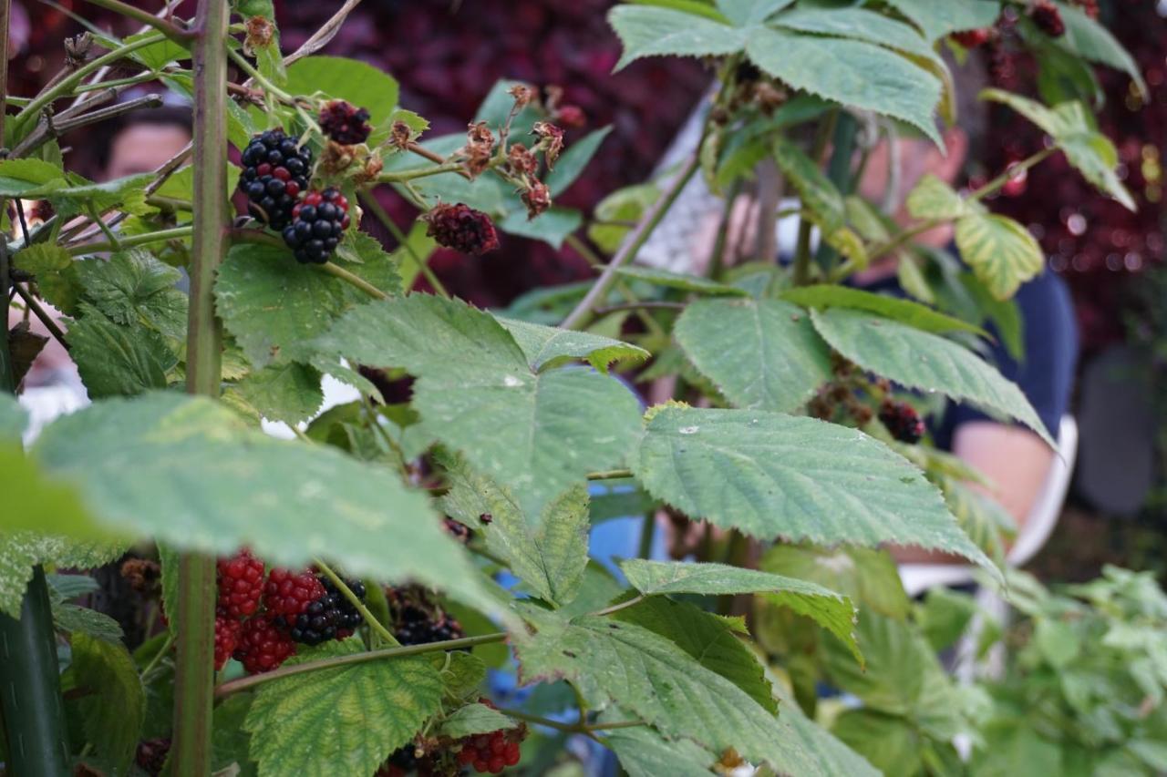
How long is the green serrated leaf at 244,491 in actual size? Tell me briefly.
Maybe 91 mm.
How wide is the ripe black blackberry at 274,177, so I know how far to open the claw? Tell me briefly.
Maybe 17 mm.
The ripe black blackberry at 274,177: how long? Answer in a sentence.
It comes to about 25 mm.
Please tell me the depth of the green serrated leaf at 244,491 as seen from the camera. Tell me briefly.
340 mm or so.
What's the 3D distance the ripe black blackberry at 274,177 to the green serrated leaf at 244,491? Tell me briefly.
Estimated: 147 mm.
I'd like the distance from the camera to the bramble stem at 355,659. Answer in a sentence.
The depth is 503 mm.
